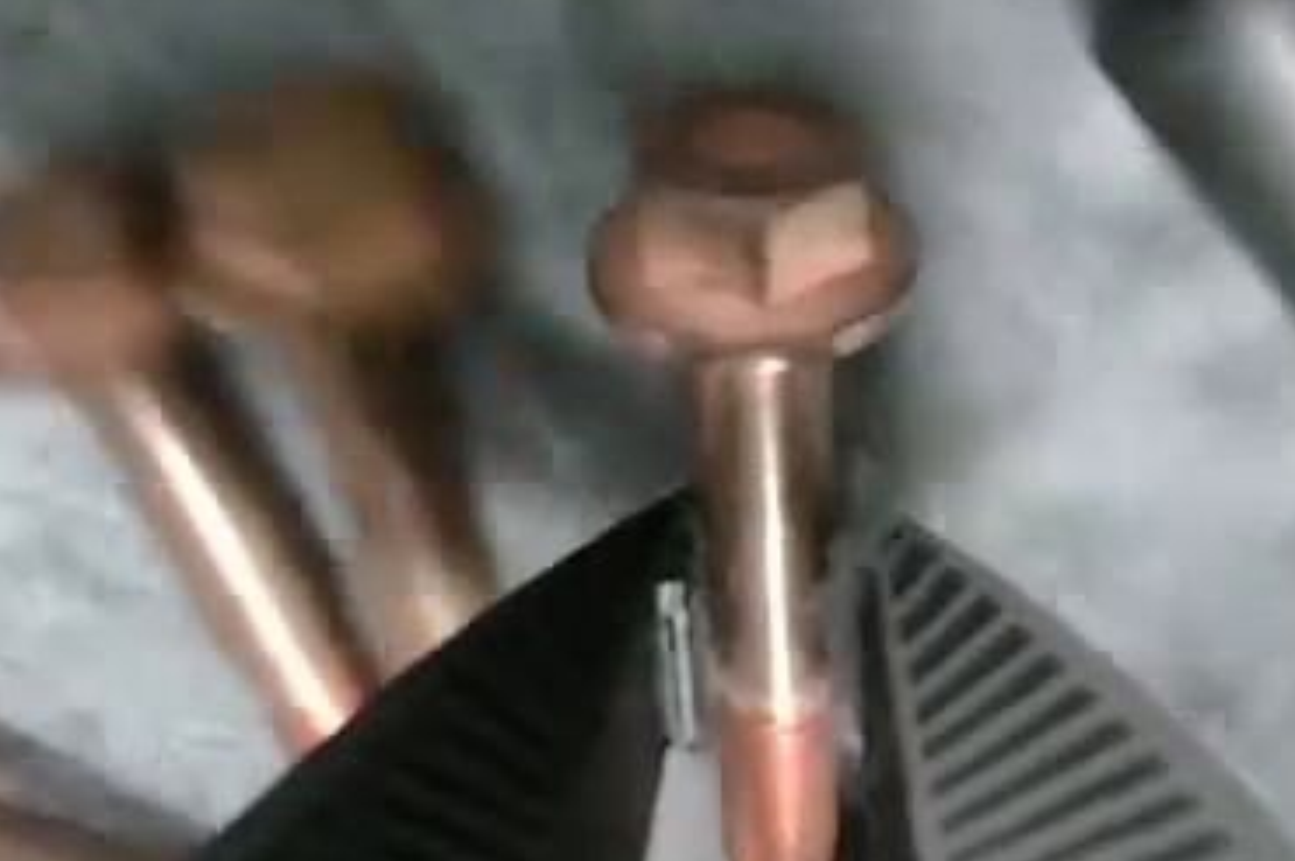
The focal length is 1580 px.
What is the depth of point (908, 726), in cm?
10.1
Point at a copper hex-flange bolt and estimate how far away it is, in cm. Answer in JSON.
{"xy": [64, 299], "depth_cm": 11.1}
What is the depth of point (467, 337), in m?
0.122
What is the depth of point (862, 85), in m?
0.106
